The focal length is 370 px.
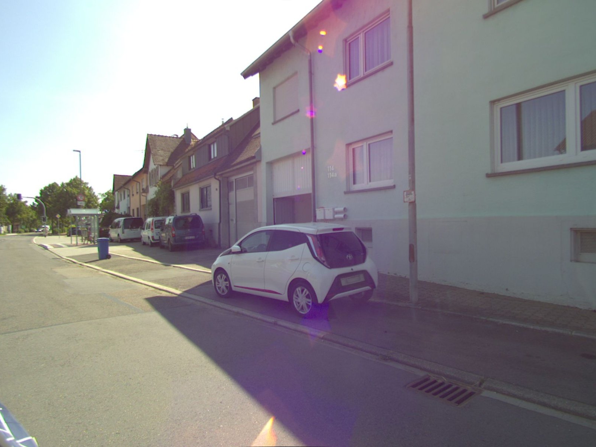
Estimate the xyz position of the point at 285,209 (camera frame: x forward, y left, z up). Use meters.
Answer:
(14.95, 0.51, 0.56)

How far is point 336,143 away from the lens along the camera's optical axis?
35.3ft

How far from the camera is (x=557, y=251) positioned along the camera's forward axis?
238 inches

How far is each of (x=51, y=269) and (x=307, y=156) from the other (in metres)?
8.85

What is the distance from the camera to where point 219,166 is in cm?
1826

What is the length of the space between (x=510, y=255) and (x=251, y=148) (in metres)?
10.4

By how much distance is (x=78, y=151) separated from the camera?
33562 mm

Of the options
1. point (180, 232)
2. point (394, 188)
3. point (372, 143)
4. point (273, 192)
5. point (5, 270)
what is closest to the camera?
point (394, 188)

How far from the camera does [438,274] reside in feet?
25.5

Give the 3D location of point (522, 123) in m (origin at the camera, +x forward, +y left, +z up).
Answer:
(6.92, -4.10, 1.79)

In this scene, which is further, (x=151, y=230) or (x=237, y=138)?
(x=151, y=230)

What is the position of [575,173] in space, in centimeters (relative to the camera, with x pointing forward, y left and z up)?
(582, -426, 75)

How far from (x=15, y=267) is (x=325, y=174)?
10523 mm

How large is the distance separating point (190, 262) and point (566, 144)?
33.1 feet

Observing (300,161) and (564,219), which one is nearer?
(564,219)

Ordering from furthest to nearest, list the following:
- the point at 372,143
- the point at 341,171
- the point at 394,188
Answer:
the point at 341,171
the point at 372,143
the point at 394,188

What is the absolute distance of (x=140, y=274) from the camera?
10009mm

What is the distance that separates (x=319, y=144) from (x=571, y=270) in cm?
731

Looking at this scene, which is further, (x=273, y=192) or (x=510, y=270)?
(x=273, y=192)

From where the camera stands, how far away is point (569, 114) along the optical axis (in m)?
5.93

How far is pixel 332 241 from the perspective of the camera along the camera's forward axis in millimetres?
5854

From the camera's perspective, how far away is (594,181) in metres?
5.65

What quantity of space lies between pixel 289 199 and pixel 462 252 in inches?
339
